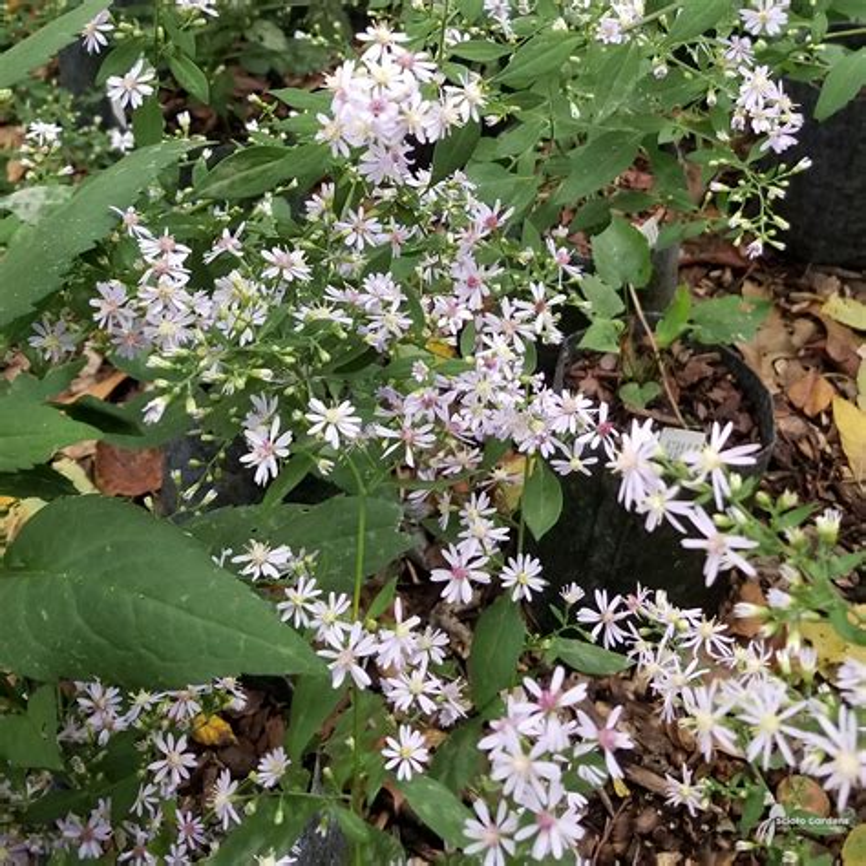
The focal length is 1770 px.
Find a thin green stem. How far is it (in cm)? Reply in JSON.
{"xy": [357, 693], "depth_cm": 85.3}
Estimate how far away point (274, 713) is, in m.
1.268
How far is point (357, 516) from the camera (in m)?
0.908
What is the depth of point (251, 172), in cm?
92.3
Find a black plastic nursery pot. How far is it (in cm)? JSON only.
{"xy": [623, 536], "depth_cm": 121.5}
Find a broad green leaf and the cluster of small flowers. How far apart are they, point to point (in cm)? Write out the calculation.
Broad green leaf: at (313, 534), depth ≈ 90.9 cm
Cluster of small flowers: at (364, 647), depth ≈ 82.0 cm
Difference across the image ≈ 5.6 cm
Depth difference = 90.9 − 82.0 = 8.9 cm
Distance = √(difference across the image² + depth difference²) = √(5.6² + 8.9²) = 10.5 cm
